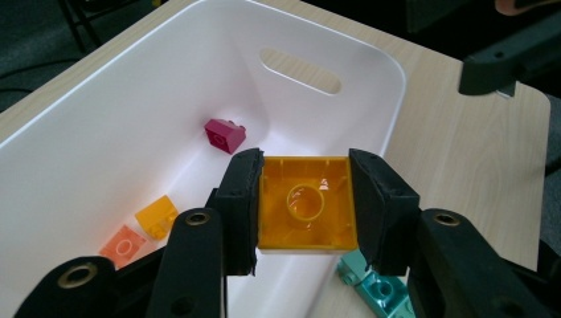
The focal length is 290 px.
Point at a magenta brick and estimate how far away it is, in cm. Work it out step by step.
Pixel: (222, 133)
Edges: (205, 124), (241, 143)
Size in the image = √((241 − 205)² + (143 − 124)²) = 41 px
Real size ≈ 4.5 cm
Distance from the camera = focal length × real size ÷ size in the image = 290 × 4.5 ÷ 41 = 31.8 cm
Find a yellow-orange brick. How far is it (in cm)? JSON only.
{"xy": [304, 211], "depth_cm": 9.8}
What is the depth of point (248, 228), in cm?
7.6
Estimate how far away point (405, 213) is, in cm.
7.3
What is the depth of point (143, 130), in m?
0.245
